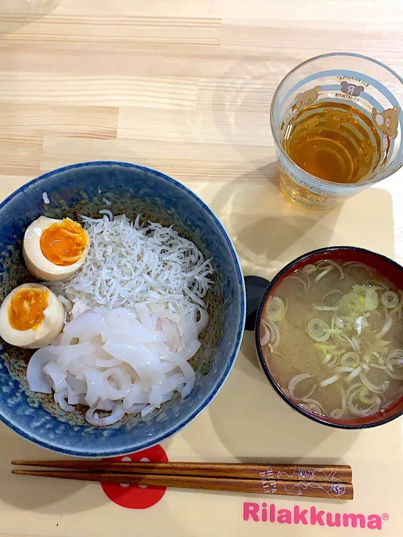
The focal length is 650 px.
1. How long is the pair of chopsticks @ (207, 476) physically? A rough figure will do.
218 millimeters.
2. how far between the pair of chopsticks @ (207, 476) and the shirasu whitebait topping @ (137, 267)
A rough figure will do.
143 millimeters.
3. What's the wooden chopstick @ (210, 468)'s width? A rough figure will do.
9 millimeters.
